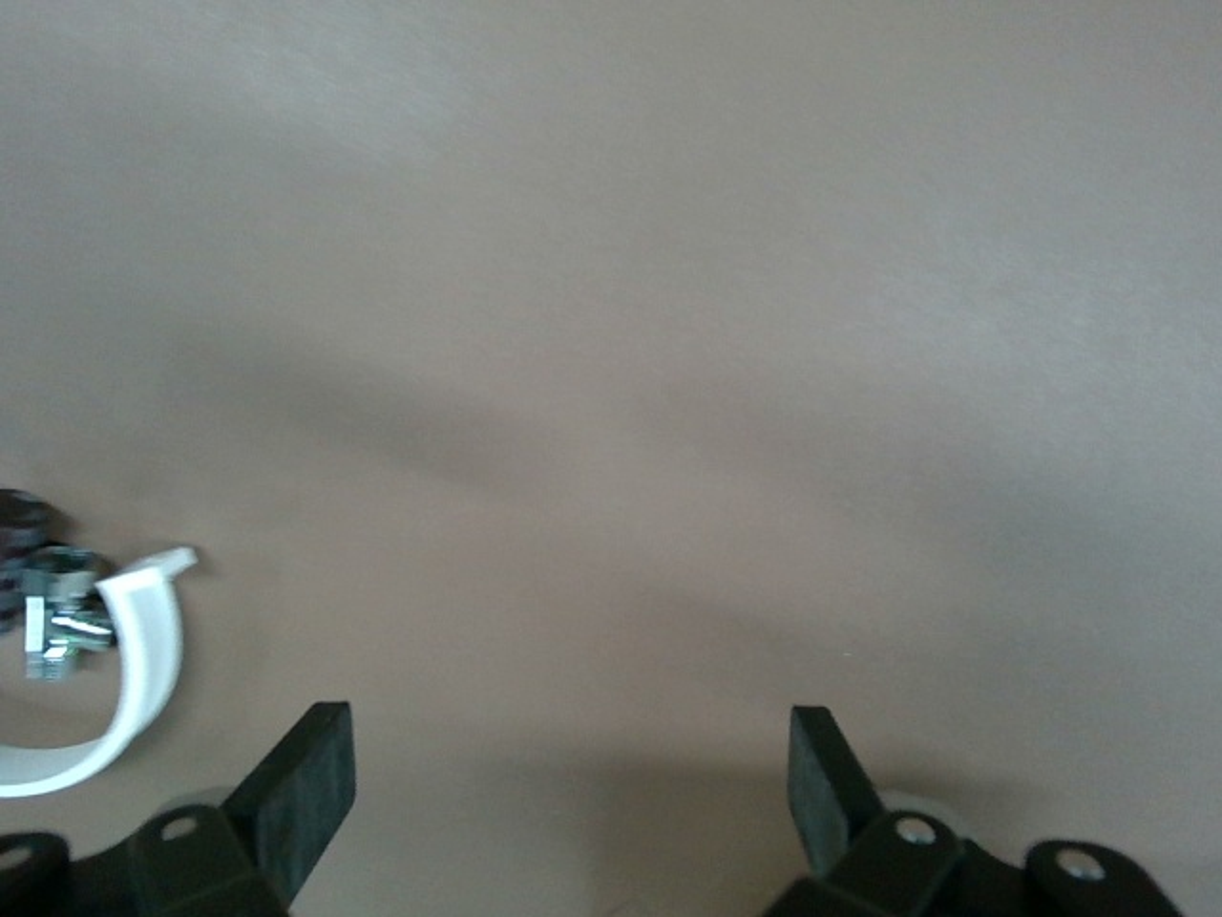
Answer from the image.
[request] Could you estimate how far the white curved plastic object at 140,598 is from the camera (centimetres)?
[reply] 30.4 centimeters
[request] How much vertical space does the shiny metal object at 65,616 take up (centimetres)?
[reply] 1.8 centimeters
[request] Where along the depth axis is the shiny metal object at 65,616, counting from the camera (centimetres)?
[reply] 31.1 centimeters
